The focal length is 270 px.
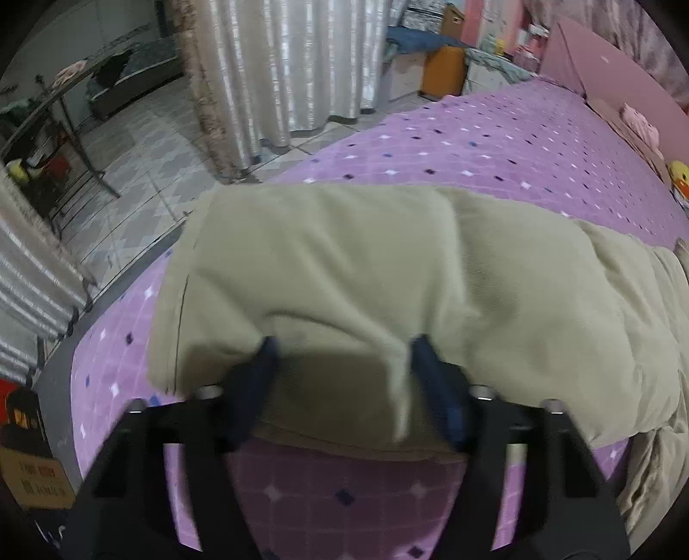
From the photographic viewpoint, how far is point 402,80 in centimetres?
115.3

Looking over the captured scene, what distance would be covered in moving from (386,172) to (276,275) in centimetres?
12.7

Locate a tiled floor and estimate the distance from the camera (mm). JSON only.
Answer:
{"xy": [142, 172], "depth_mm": 1010}

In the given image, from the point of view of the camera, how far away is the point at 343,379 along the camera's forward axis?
99 millimetres

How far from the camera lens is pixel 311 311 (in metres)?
0.109

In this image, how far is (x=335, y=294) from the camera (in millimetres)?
114

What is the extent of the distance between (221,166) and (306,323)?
2.923 feet

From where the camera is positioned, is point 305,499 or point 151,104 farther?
point 151,104

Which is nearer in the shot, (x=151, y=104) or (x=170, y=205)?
(x=170, y=205)

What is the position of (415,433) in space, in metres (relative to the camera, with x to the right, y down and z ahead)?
(0.028, 0.062, 0.089)

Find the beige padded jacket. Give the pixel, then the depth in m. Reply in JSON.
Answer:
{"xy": [344, 267], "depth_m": 0.121}

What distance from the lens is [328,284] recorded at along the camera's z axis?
0.116 metres

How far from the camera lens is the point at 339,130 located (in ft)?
3.317

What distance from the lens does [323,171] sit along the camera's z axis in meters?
0.193

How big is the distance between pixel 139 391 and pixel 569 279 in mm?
255

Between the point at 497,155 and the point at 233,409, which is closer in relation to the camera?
the point at 233,409

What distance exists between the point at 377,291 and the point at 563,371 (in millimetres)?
109

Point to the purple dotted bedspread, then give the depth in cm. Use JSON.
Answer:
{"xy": [473, 146], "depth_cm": 22.7}

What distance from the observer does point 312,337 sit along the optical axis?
0.105m

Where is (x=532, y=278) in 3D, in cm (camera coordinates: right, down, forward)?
(10.5, 0.1, 12.2)
